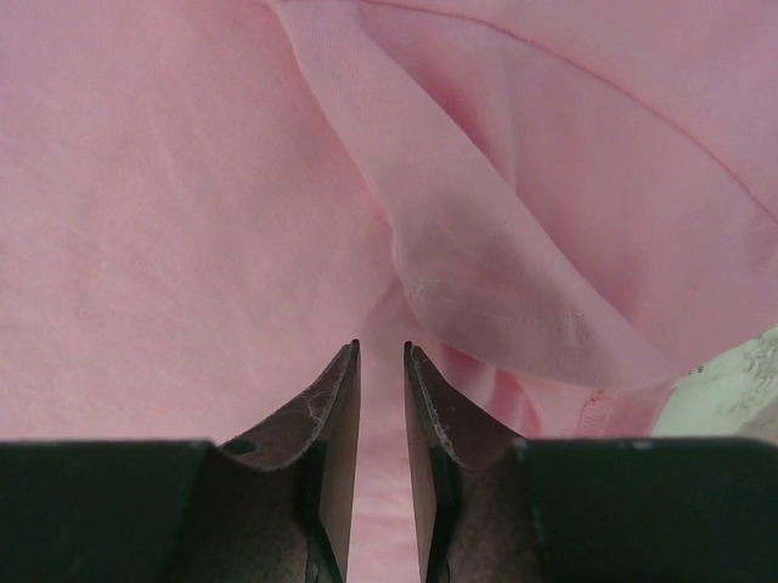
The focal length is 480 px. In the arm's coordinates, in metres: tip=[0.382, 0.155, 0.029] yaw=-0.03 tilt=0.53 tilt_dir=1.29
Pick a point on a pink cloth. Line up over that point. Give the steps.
Pink cloth: pixel (523, 187)
Where the gripper would land: (373, 333)
Offset right in the picture ≈ 0.049 m
Offset up in the picture ≈ 0.050 m
Picture right, in the arm's axes = (cos(yaw), sin(yaw)) = (cos(-0.03), sin(-0.03)) = (1.000, -0.030)
Picture up, in the arm's axes = (-sin(yaw), cos(yaw)) = (0.030, 1.000)
Move = offset right × picture right + offset up × picture up = 0.049 × (1.000, -0.030) + 0.050 × (0.030, 1.000) = (0.051, 0.049) m
New position = tip + move = (0.382, 0.155) + (0.051, 0.049) = (0.433, 0.204) m
Distance to move = √(0.051² + 0.049²) = 0.071 m
Lined up before the move (within 0.02 m)? 0.071 ≥ 0.02, so no
